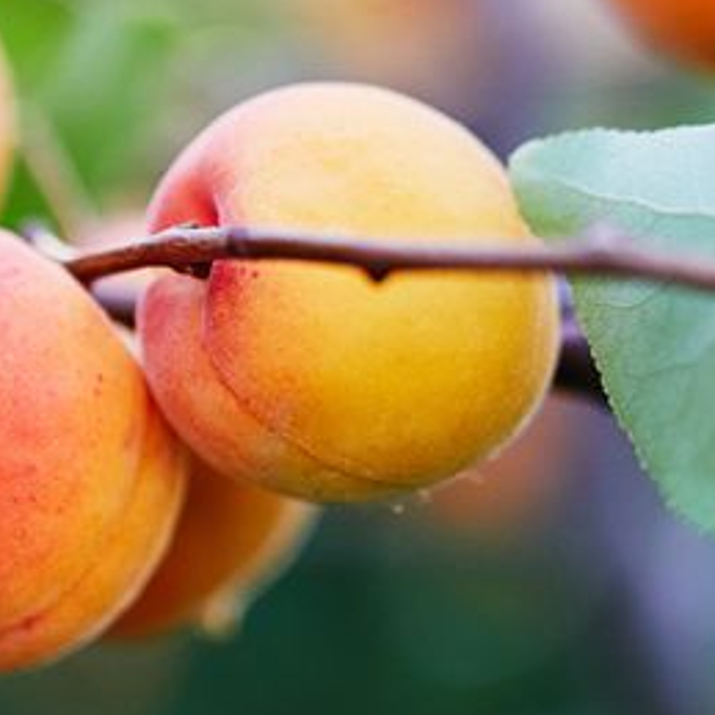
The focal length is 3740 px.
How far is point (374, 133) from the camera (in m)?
0.399
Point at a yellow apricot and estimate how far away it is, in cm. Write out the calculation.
Pixel: (329, 324)
Edges: (296, 86), (385, 495)
Span in the image = √((385 - 296)² + (495 - 86)²) = 419 px
Physical span ≈ 4.4 cm
Depth = focal length × physical span / span in the image = 3740 × 4.4 / 419 = 39.3 cm
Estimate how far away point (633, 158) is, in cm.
38.9
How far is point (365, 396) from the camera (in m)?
0.391
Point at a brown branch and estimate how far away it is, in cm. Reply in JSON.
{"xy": [349, 252], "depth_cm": 37.0}
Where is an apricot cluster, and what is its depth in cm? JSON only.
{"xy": [20, 374], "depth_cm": 40.4}
